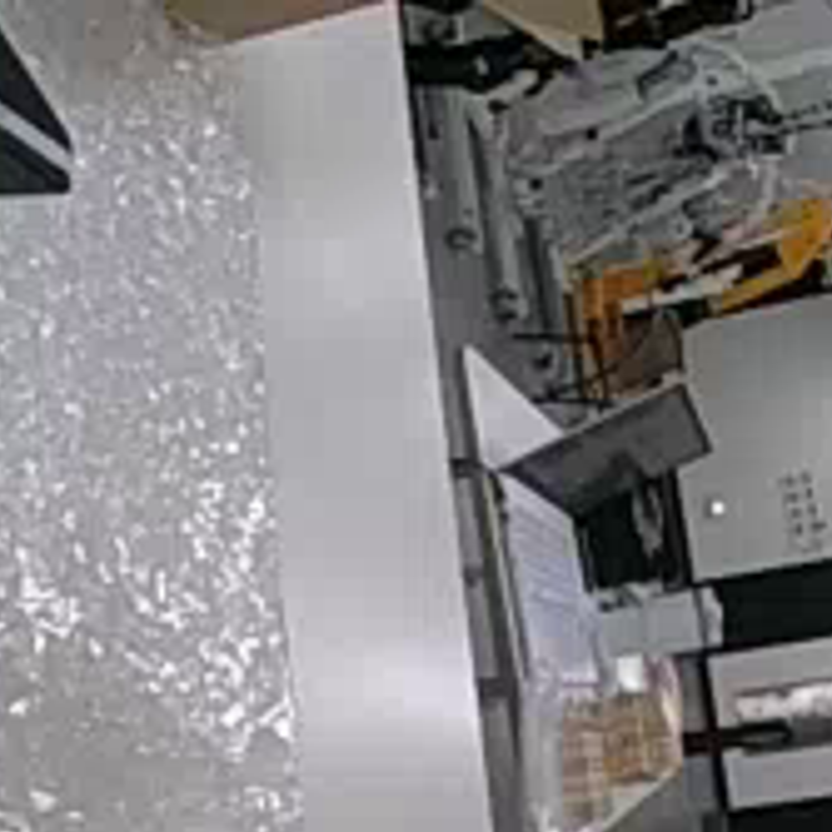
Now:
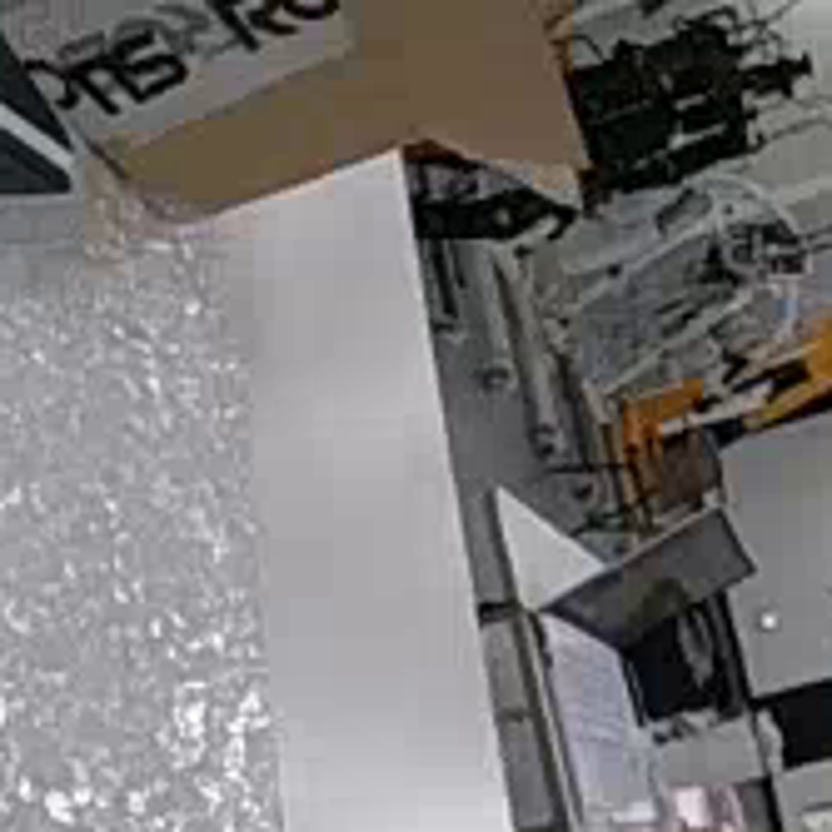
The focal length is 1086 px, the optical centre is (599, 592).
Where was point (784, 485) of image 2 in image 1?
[745, 372]
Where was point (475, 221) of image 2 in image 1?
[452, 69]
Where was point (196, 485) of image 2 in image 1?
[214, 301]
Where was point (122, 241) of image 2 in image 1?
[150, 58]
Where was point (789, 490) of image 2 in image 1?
[749, 378]
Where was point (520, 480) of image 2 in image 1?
[483, 343]
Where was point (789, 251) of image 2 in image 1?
[770, 130]
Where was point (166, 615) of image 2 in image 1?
[190, 417]
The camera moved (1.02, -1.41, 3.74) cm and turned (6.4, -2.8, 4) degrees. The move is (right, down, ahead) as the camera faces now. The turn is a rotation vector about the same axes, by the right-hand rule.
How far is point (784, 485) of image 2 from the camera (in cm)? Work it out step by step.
Same point in image 1: (745, 372)
Lens distortion: small
Corrected for the turn = (745, 372) rotated by (-6.4, 2.8, -4) degrees = (785, 483)
Disparity in y = 483 − 485 = -2 px, too small to triangulate
Estimated depth ≈ 948.8 cm
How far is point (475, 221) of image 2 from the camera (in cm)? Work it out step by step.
Same point in image 1: (452, 69)
Lens distortion: small
Corrected for the turn = (452, 69) rotated by (-6.4, 2.8, -4) degrees = (481, 223)
Disparity in x = 481 − 475 = 6 px, too small to triangulate
Estimated depth ≈ 344.4 cm
